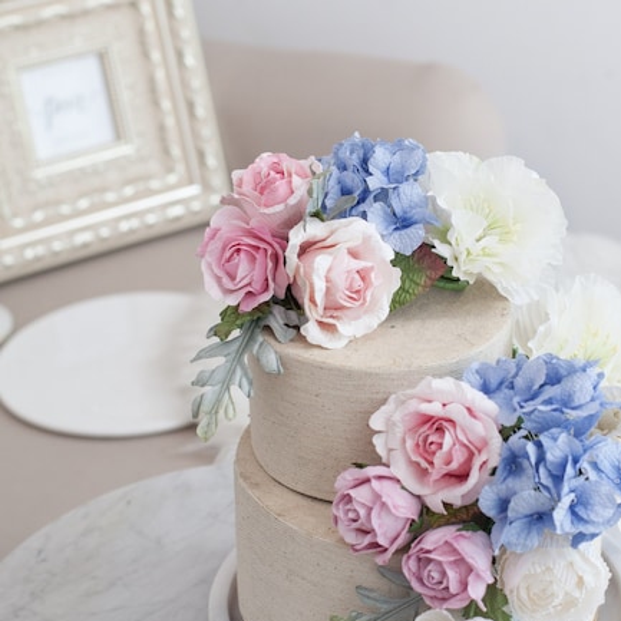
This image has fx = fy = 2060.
[request] I want to know how far the cake top tier located at column 363, row 382 is from the camera.
[reply] Looks like 977 millimeters.
[request] How far away does the cake bottom tier located at column 321, row 591 sit from the point where this was shot?
[reply] Maybe 1008 millimeters.
[request] From where this photo was taken, how far away is point column 534, row 336?
[reply] About 1015 millimeters from the camera.
[request] point column 466, row 366 further than 500 millimeters from cam
Yes or no?
[reply] Yes.
[request] Compute the depth of point column 303, row 455 in camera coordinates.
[reply] Looks like 1011 millimeters.
[request] Estimate depth: point column 435, row 187.
[reply] 1011 millimeters.
[request] Measure point column 303, row 455 to the cake top tier located at column 363, row 382, straight line.
[reply] Best guess: 58 millimeters.
